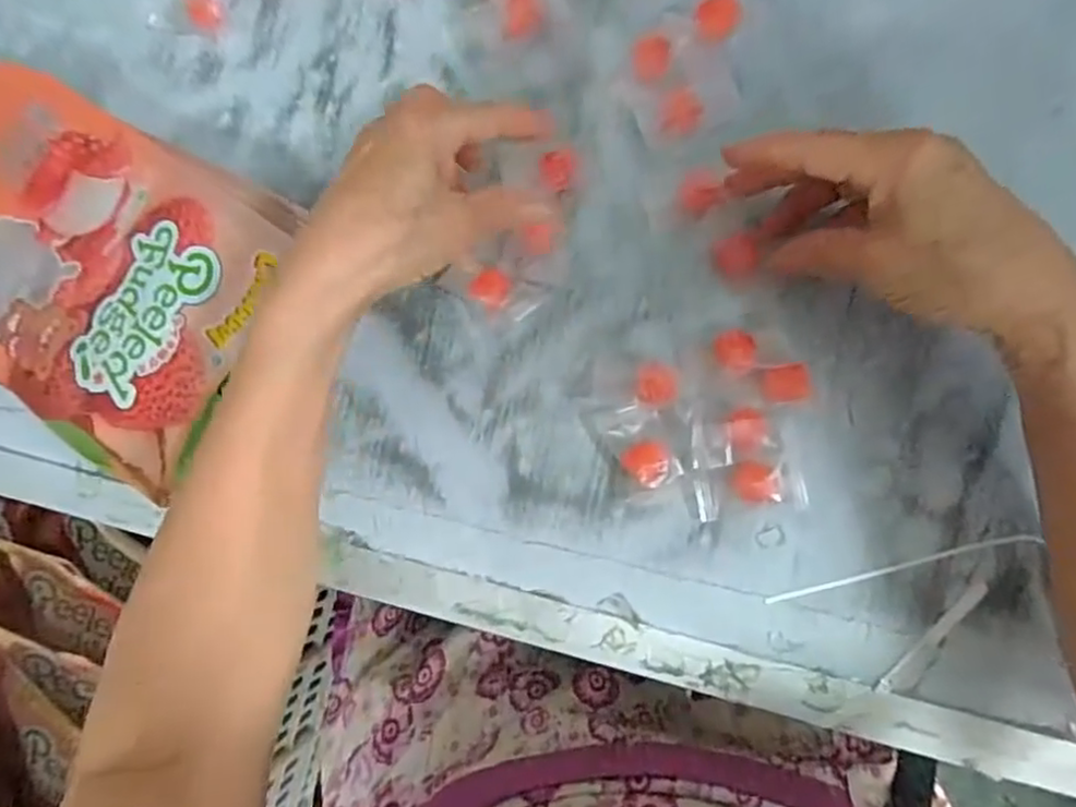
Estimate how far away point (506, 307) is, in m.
0.37
